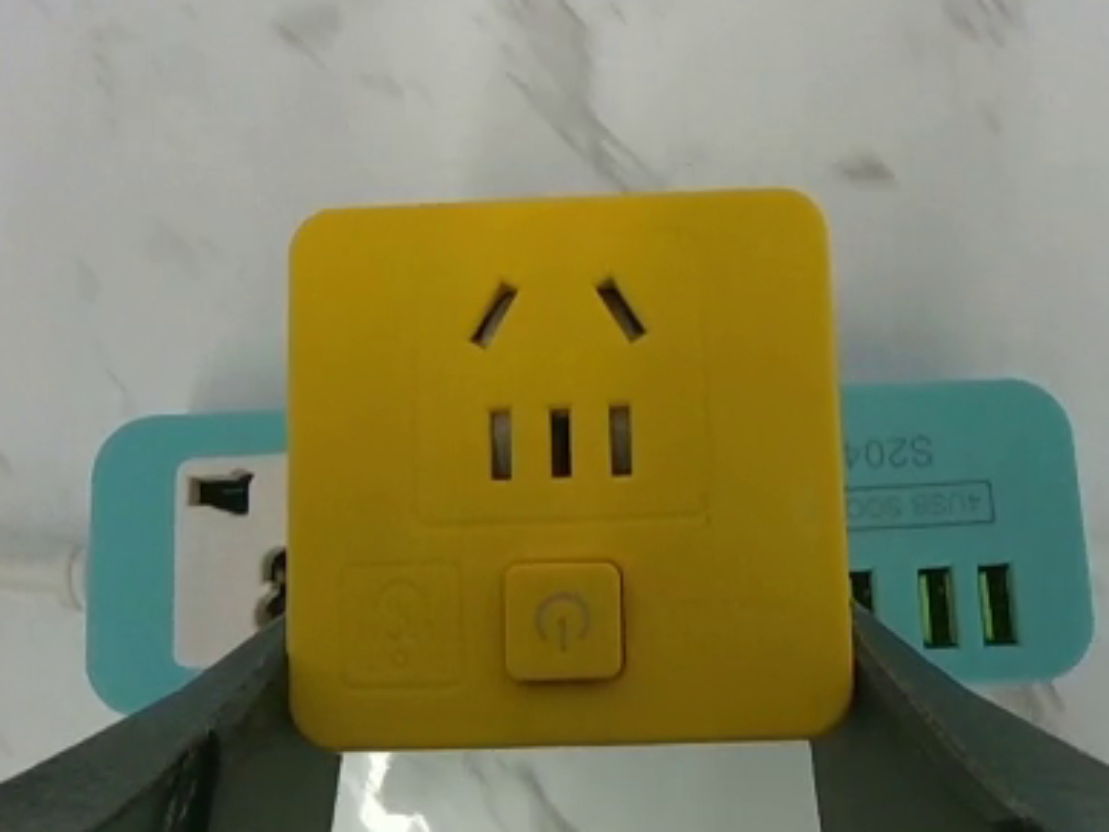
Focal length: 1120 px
Is there more horizontal room between the teal socket strip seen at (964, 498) and the left edge of the photo than between it and the right edge? Answer: yes
Which side edge of the frame is the teal socket strip closest to: right or left? Answer: right
